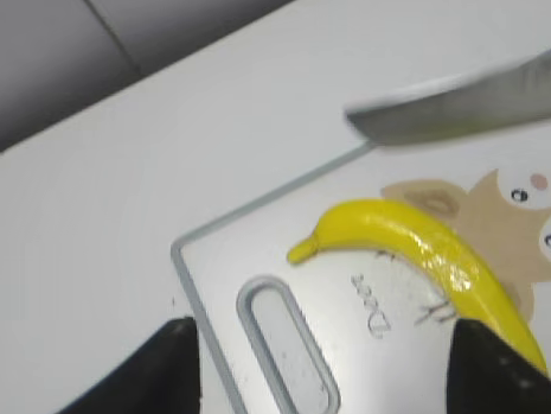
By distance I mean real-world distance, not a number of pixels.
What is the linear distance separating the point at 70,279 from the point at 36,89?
0.607ft

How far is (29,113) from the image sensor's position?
541 mm

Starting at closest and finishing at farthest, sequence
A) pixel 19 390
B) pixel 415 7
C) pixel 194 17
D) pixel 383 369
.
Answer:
pixel 383 369 < pixel 19 390 < pixel 415 7 < pixel 194 17

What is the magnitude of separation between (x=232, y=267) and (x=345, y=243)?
0.277ft

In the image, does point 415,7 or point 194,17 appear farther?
point 194,17

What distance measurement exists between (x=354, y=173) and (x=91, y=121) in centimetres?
22.4

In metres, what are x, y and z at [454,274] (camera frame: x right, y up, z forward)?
(0.109, -0.041, 0.350)

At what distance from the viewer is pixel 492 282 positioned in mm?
346

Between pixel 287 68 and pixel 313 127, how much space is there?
0.060 meters

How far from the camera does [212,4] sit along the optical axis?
525 mm

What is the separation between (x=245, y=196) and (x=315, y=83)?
107 mm

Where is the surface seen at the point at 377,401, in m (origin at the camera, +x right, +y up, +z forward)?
(0.065, -0.123, 0.367)

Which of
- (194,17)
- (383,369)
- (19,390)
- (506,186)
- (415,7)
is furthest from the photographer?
(194,17)

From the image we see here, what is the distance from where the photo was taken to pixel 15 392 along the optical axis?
16.64 inches

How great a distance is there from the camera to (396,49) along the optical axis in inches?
17.96

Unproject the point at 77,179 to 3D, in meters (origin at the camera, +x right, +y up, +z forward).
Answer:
(-0.156, 0.022, 0.473)

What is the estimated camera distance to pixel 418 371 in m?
0.368

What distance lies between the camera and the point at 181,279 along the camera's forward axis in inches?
16.67

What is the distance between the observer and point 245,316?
0.402m

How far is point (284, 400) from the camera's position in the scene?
0.379 metres

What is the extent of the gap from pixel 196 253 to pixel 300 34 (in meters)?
0.198

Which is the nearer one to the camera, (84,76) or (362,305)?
(362,305)

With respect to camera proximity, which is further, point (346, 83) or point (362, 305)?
point (346, 83)
